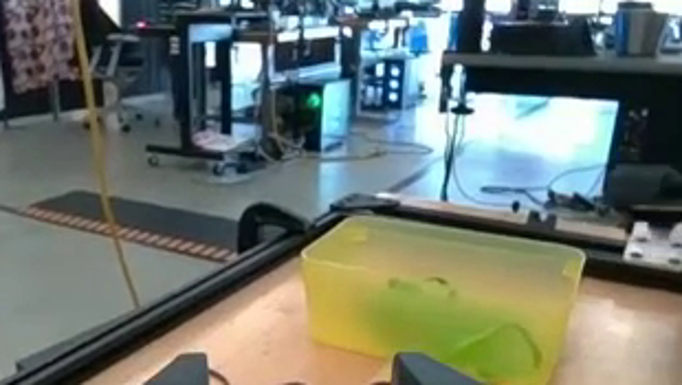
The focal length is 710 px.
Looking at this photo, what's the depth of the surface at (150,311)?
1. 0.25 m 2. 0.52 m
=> 2.
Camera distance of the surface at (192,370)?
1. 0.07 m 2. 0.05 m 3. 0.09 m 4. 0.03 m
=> 3.
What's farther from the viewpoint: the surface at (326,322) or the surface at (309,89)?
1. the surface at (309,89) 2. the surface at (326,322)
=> 1.
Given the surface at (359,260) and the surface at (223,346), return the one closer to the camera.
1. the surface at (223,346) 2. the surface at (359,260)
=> 1.
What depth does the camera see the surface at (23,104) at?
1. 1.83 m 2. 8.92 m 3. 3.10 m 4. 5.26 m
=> 4.
